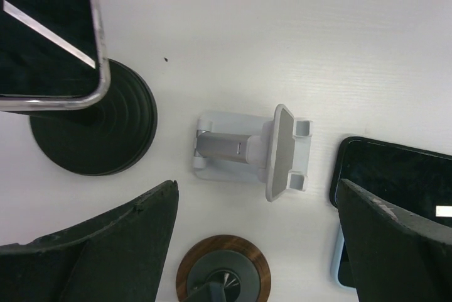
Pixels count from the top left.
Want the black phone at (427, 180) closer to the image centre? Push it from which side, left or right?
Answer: right
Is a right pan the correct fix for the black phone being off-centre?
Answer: yes
